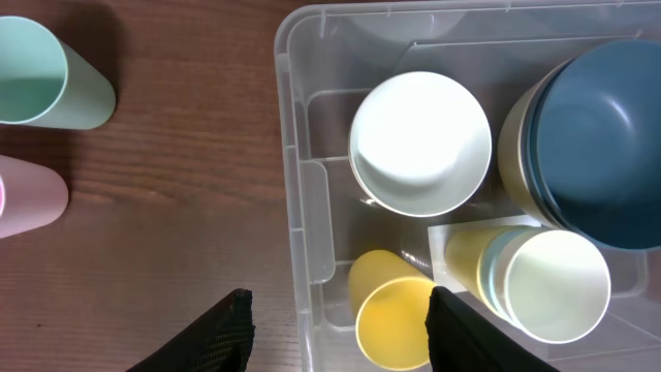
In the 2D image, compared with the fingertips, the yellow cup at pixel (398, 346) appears lower.
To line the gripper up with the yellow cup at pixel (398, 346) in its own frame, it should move 46 mm to the right and 132 mm down.
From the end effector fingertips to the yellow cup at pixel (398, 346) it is 166 mm.
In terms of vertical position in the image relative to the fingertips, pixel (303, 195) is further up.
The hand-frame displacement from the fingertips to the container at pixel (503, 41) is 136 mm to the right, 59 mm up and 218 mm forward.
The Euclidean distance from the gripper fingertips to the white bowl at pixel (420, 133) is 258 mm.
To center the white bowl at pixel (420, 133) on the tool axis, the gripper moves 85 mm to the right and 24 mm down.
